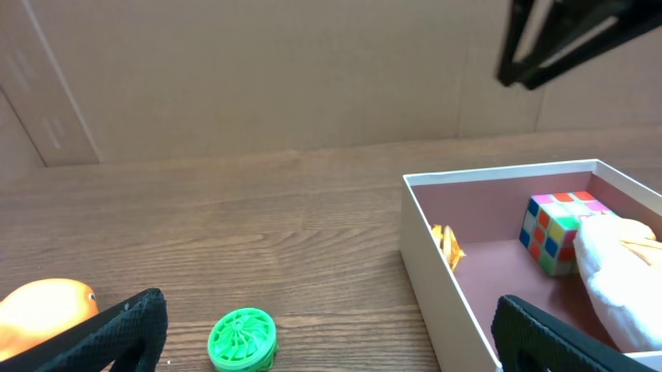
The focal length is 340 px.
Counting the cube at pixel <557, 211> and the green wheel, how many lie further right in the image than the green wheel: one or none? one
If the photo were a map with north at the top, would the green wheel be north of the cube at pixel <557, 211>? no
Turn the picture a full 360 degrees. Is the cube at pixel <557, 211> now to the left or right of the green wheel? right
